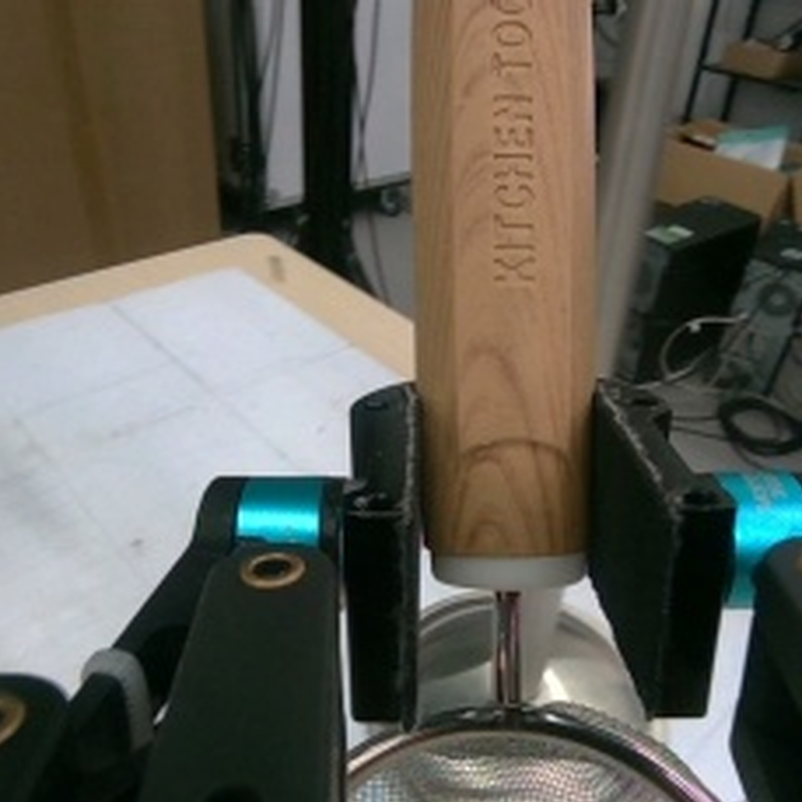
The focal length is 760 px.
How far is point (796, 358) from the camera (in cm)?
193.7
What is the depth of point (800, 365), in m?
1.917
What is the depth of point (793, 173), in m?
2.297
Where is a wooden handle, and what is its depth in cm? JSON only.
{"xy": [502, 61], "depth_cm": 9.5}
